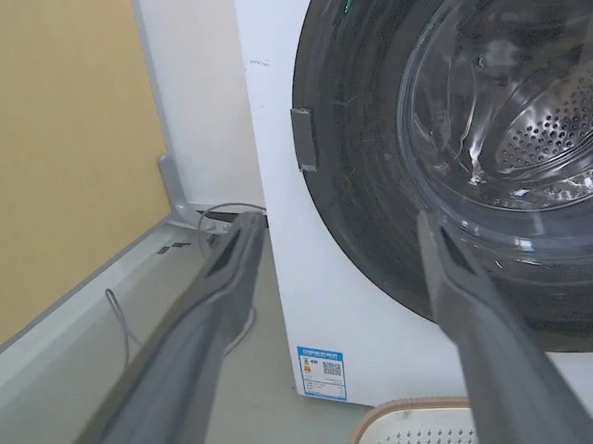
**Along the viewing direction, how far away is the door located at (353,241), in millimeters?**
416 millimeters

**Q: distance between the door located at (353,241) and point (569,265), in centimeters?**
22.6 centimeters

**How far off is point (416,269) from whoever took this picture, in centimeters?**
41.0 centimeters

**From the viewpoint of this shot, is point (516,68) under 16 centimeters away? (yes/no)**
no

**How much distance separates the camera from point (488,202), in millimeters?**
414 millimeters

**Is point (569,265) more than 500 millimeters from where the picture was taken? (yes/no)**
no

